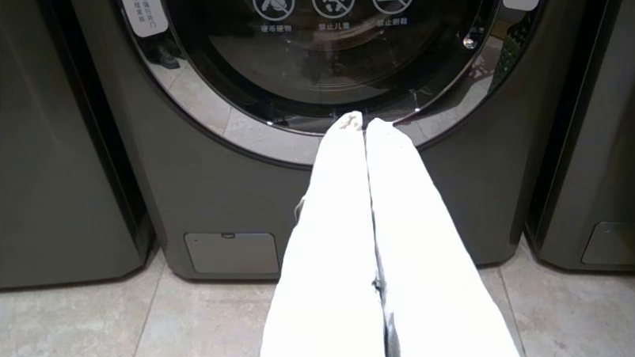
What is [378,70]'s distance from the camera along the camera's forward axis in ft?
2.298

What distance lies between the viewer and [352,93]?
72.2cm

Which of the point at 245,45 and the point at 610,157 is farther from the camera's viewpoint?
the point at 610,157

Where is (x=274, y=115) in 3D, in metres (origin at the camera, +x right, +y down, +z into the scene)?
(-0.061, -0.090, 0.734)

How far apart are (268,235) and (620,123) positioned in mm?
571

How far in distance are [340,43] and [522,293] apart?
1.907 feet

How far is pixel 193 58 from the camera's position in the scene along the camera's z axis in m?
0.672

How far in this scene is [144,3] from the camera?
0.622 m

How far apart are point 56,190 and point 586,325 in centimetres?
91.6

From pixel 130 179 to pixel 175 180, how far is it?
144 mm

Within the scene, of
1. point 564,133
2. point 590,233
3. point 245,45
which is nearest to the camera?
point 245,45

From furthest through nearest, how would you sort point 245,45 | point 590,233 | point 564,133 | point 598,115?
point 590,233 → point 564,133 → point 598,115 → point 245,45

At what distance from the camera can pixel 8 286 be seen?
0.988m

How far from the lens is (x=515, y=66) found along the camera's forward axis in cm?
69.2

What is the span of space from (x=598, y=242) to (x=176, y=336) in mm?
756

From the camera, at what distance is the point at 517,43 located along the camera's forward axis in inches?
26.42

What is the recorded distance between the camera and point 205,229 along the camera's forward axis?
0.887m

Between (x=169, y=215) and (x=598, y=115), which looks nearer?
(x=598, y=115)

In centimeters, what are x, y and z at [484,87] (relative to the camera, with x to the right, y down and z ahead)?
(23.0, -12.7, 70.9)

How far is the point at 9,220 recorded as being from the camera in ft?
2.879

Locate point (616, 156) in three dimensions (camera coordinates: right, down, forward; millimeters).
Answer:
(451, -34, 776)

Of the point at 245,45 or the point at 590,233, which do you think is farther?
the point at 590,233

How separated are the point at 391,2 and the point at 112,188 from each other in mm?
552
